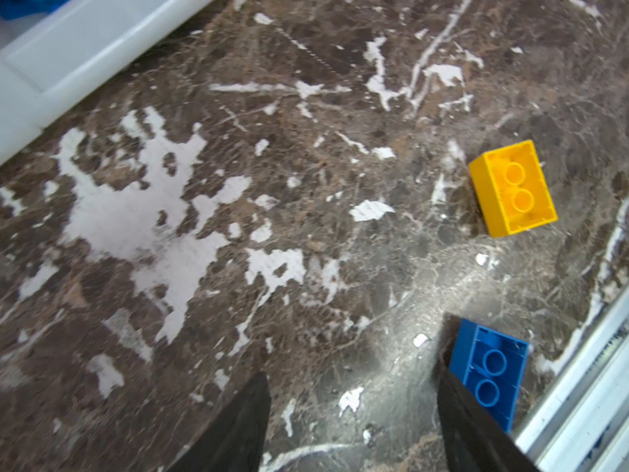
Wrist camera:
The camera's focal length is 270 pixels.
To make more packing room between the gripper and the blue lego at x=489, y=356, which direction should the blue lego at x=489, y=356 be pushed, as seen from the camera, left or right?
Right

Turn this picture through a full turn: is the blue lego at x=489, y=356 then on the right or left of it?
Right

